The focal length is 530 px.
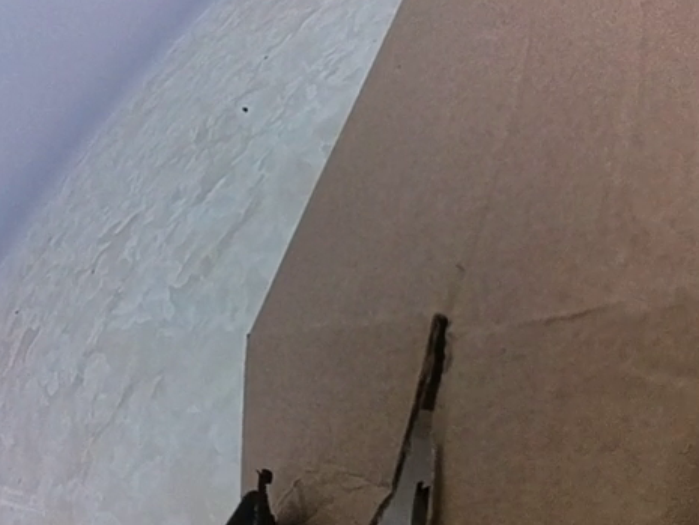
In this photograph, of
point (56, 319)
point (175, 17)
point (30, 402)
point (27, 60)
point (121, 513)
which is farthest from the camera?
point (175, 17)

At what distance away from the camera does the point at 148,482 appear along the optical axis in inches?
8.31

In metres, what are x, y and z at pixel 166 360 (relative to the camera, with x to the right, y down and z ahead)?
(-0.089, 0.048, 0.246)

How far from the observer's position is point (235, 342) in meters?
0.225

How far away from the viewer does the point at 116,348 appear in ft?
0.901

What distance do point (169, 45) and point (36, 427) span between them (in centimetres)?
42.9

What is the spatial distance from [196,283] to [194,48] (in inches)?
11.48

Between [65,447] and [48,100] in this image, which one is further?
[48,100]

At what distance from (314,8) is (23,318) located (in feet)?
1.100

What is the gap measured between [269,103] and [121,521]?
0.817 ft

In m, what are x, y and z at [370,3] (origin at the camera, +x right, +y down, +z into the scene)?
(0.014, -0.168, 0.317)

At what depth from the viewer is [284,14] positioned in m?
0.380

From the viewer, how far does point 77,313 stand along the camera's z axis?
1.058 feet

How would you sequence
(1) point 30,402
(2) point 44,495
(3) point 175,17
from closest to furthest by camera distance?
(2) point 44,495 < (1) point 30,402 < (3) point 175,17

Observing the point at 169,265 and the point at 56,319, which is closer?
the point at 169,265

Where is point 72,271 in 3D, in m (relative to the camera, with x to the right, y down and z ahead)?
(-0.205, 0.008, 0.358)

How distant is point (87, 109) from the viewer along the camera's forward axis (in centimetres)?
51.3

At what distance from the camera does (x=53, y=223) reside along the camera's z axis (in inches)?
17.22

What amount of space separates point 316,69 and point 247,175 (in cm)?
8.0

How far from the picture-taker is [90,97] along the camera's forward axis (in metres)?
0.509

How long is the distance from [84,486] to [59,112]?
0.419m

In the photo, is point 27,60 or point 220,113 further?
point 27,60

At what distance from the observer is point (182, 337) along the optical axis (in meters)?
0.247
